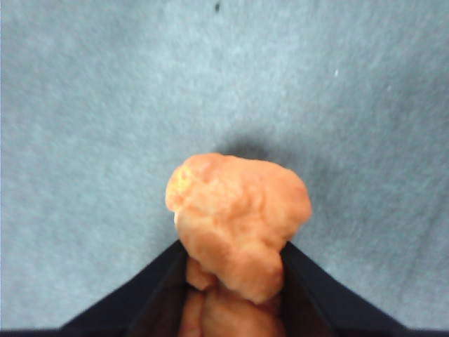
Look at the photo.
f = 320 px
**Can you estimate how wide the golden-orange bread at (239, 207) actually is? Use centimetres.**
4.4 centimetres

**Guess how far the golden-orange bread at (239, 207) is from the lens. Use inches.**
3.9 inches

